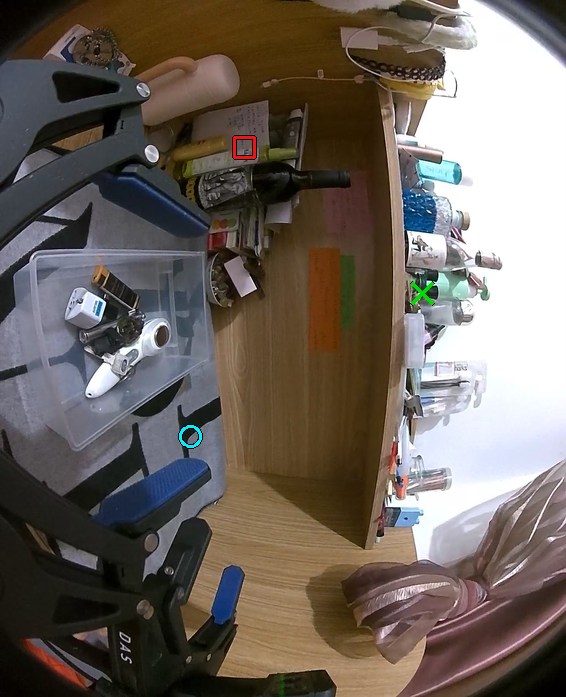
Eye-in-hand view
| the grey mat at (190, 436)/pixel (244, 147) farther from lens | the grey mat at (190, 436) |
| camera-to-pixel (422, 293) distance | 14 in |
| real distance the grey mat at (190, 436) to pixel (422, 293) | 19 in |
